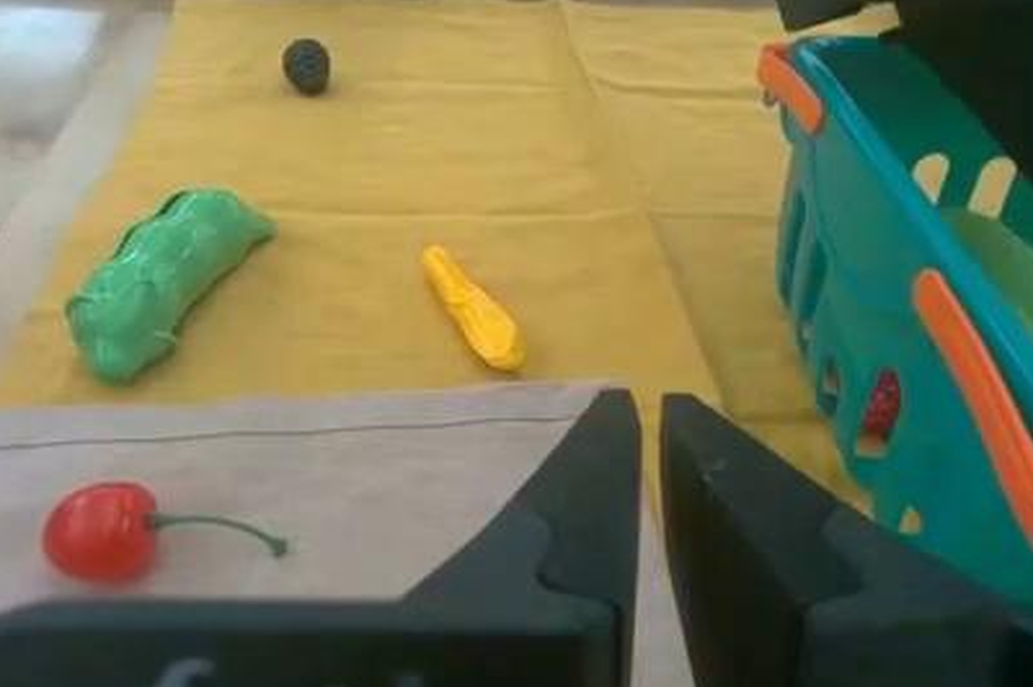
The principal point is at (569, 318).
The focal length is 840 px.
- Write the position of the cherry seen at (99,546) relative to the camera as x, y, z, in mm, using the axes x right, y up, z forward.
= -111, -57, 199
